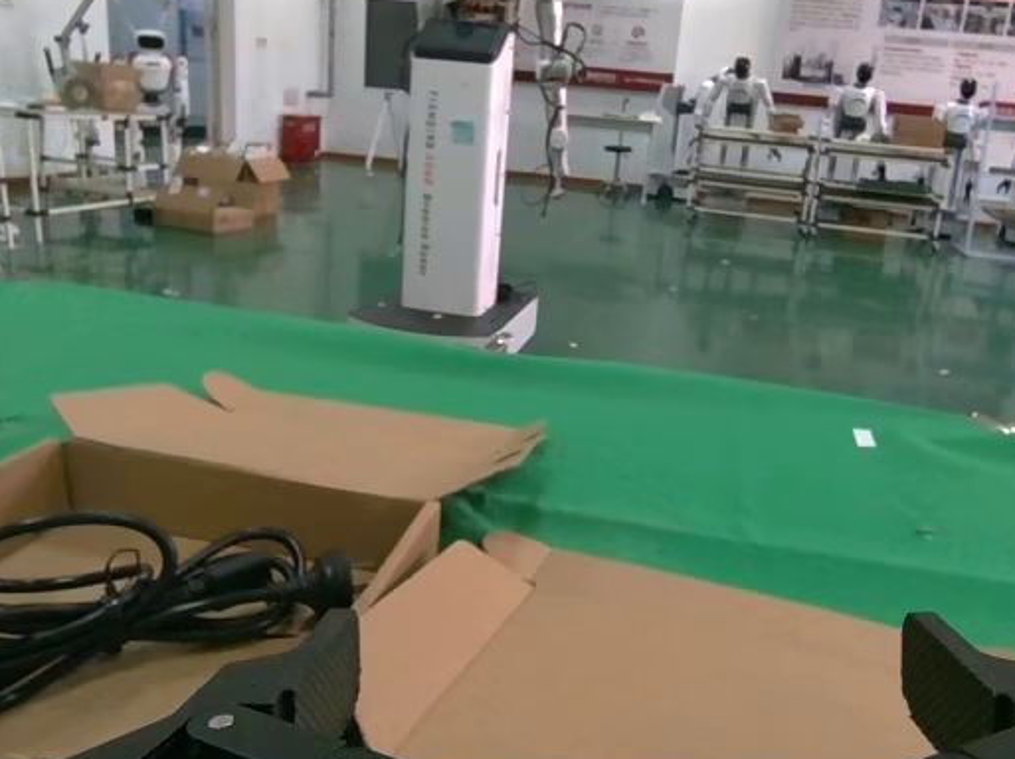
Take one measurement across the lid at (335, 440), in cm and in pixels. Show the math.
Physical span ≈ 32.0 cm
Edge pixels: (64, 395), (503, 469)
Apparent span = √((503 - 64)² + (469 - 395)²) = 445 px
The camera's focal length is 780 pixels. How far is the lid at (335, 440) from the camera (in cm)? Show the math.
Distance from the camera = focal length × physical span / apparent span = 780 × 32.0 / 445 = 56.1 cm
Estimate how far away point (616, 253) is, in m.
4.755
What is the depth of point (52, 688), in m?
0.356
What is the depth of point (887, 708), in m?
0.376
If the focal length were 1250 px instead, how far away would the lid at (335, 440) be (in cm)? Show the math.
Distance from the camera = focal length × physical span / apparent span = 1250 × 32.0 / 445 = 89.9 cm
